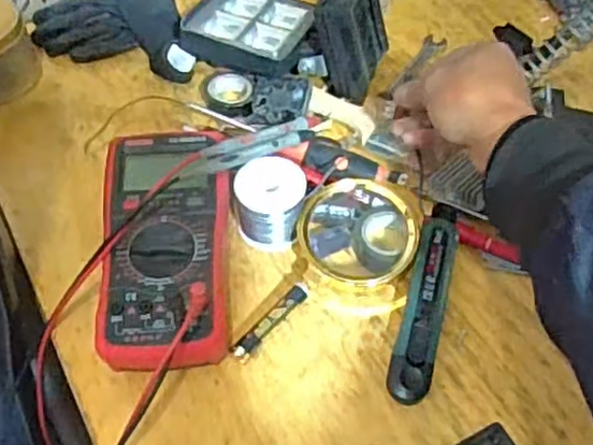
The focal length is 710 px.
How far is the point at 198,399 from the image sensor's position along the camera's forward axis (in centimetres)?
48.0

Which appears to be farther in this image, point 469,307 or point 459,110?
point 469,307

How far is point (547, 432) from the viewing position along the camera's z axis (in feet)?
1.519

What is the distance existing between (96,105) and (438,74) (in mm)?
323

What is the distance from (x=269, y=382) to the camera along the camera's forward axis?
0.486 metres

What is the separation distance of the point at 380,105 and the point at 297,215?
0.155 metres

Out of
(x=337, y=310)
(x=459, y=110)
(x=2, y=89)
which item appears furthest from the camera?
(x=2, y=89)

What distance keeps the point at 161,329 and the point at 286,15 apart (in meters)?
0.353

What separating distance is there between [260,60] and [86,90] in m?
0.165

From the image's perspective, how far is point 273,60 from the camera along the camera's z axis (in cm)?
62.9

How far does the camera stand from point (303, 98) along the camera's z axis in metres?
0.615

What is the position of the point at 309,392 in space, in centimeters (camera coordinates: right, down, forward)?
(0.9, 11.6, 48.1)

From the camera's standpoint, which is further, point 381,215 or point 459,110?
point 381,215

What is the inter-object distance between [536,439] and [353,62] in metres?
0.333

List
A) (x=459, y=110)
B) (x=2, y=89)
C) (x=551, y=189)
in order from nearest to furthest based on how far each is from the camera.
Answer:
(x=551, y=189)
(x=459, y=110)
(x=2, y=89)

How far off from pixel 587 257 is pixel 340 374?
8.06 inches

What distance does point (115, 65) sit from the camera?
68.0 centimetres

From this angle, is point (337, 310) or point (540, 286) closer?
point (540, 286)

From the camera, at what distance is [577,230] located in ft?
1.136

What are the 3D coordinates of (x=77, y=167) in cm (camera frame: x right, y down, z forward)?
(-18.5, -4.7, 60.8)

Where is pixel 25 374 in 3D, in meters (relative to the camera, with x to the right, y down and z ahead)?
(-0.203, 0.114, 0.538)

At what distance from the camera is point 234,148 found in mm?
531

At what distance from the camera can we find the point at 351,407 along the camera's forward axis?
0.474 meters
